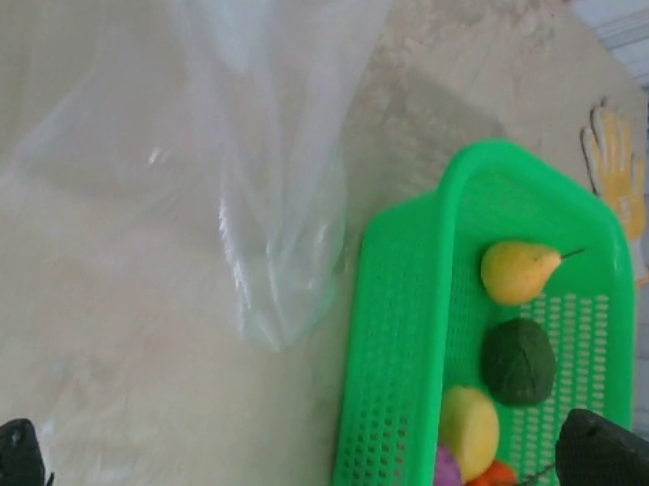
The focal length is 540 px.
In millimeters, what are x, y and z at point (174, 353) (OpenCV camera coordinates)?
(-81, 60, 284)

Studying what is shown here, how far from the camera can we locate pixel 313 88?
361mm

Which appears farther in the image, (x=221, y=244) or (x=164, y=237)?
(x=221, y=244)

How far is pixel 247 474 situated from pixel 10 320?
6.37 inches

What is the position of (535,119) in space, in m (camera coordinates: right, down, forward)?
(0.216, -0.127, 0.567)

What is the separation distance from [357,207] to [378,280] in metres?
0.062

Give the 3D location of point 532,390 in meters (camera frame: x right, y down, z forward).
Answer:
(0.164, 0.117, 0.432)

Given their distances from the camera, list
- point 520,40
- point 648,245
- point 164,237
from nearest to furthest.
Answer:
point 164,237, point 520,40, point 648,245

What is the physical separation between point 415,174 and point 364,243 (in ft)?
0.292

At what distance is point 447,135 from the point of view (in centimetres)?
46.2

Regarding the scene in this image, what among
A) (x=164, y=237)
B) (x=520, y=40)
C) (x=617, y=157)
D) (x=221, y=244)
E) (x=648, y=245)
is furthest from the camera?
(x=648, y=245)

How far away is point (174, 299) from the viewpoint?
0.286 m

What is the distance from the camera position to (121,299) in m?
0.267

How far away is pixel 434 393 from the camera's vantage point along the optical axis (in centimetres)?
27.6

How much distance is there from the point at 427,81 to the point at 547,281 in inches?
8.00

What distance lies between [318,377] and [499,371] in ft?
0.565

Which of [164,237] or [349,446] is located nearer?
[164,237]

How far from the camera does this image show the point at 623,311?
1.494 ft

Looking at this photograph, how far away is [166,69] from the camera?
0.949 feet

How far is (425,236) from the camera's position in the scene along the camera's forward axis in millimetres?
315

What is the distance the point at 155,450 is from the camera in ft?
0.900

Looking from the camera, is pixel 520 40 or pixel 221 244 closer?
pixel 221 244

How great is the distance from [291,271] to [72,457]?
162 mm
